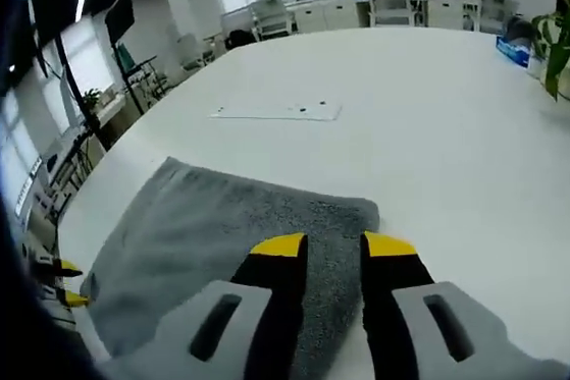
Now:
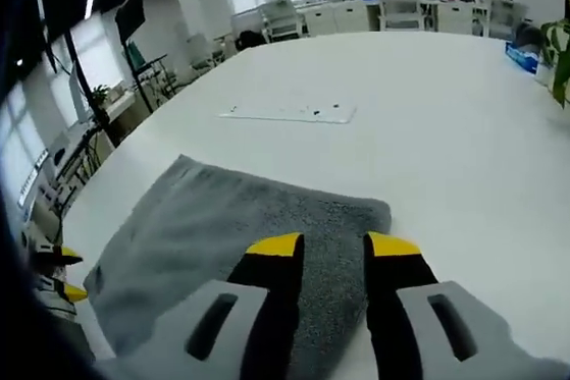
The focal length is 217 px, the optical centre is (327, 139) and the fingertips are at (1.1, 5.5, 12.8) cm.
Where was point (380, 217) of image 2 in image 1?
[368, 217]
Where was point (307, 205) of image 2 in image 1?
[293, 206]
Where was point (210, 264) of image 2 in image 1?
[202, 267]
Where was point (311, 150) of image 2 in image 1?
[298, 149]
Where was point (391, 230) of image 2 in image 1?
[380, 231]
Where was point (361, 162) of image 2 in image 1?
[348, 160]
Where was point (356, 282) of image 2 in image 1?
[343, 285]
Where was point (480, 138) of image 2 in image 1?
[472, 133]
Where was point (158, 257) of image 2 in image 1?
[151, 260]
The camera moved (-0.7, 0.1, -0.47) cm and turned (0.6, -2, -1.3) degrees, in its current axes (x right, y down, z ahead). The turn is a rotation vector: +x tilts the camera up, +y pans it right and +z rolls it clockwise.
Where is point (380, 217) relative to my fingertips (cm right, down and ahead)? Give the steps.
Same point in image 1: (368, 217)
Lens distortion: small
Corrected for the turn = (368, 217) rotated by (-0.6, 2, 1.3) degrees = (374, 221)
Shift in x = 374 − 380 = -6 px, too small to triangulate
Depth by eye ≈ 18.2 cm
Right of the camera ≈ 4.8 cm
Down from the camera ≈ 7.0 cm
From the fingertips = (right, down, depth) − fingertips = (4.8, 7.0, 18.2) − (1.1, 5.5, 12.8) = (3.7, 1.5, 5.4) cm
Between the fingers? no
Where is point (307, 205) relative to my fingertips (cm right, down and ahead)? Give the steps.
Same point in image 1: (293, 206)
Lens distortion: small
Corrected for the turn = (293, 206) rotated by (-0.6, 2, 1.3) degrees = (299, 207)
Shift in x = 299 − 307 = -8 px, too small to triangulate
Depth by eye ≈ 21.3 cm
Right of the camera ≈ -2.0 cm
Down from the camera ≈ 6.7 cm
From the fingertips = (right, down, depth) − fingertips = (-2.0, 6.7, 21.3) − (1.1, 5.5, 12.8) = (-3.1, 1.2, 8.5) cm
Between the fingers? no
